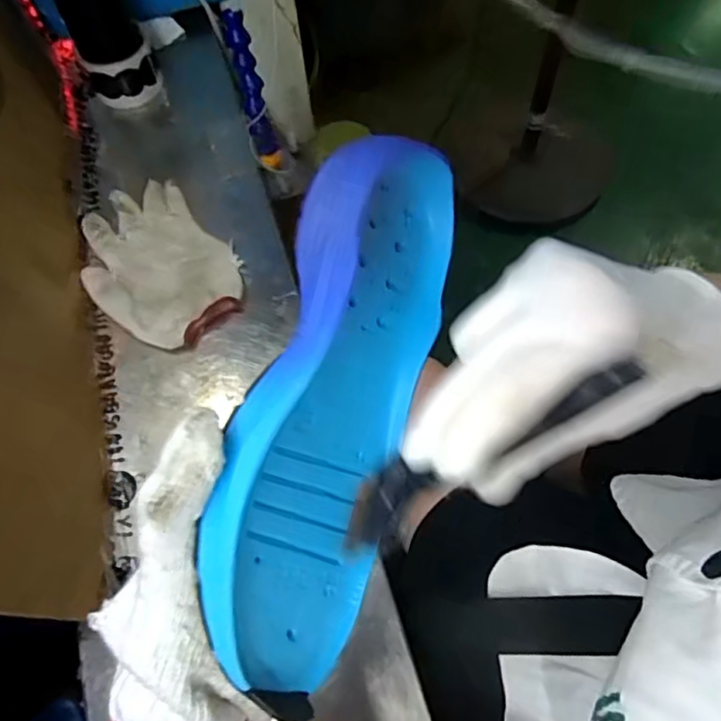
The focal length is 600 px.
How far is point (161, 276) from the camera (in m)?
0.61
